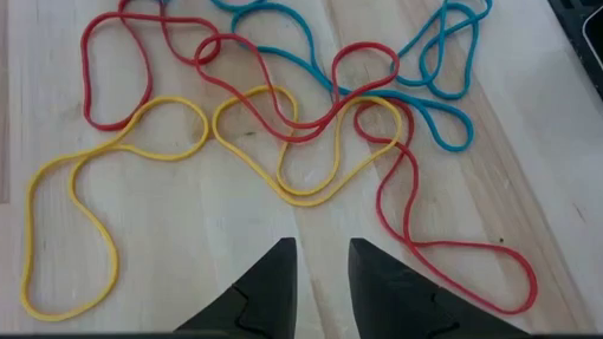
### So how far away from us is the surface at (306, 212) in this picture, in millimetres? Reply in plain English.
The surface at (306, 212) sits 185 millimetres from the camera.

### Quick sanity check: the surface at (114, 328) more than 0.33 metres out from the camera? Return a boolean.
False

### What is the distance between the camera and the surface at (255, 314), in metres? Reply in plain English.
The surface at (255, 314) sits 0.062 metres from the camera.

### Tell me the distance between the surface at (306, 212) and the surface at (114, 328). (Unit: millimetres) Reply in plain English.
The distance of the surface at (306, 212) from the surface at (114, 328) is about 100 millimetres.

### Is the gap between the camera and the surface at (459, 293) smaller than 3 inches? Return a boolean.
False

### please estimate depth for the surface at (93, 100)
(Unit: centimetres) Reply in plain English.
In this image, the depth of the surface at (93, 100) is roughly 19.7 centimetres.

